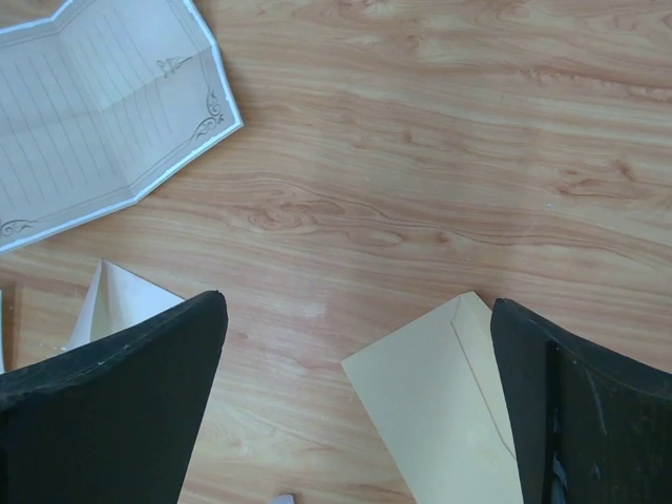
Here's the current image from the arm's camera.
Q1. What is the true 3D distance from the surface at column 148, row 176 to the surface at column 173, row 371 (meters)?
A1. 0.330 m

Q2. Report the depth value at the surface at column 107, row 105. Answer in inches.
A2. 16.7 in

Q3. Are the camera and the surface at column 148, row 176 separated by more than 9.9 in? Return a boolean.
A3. true

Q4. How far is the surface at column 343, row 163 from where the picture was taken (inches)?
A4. 14.4 in

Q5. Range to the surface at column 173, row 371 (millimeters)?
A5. 115 mm

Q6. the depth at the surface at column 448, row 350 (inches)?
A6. 13.4 in

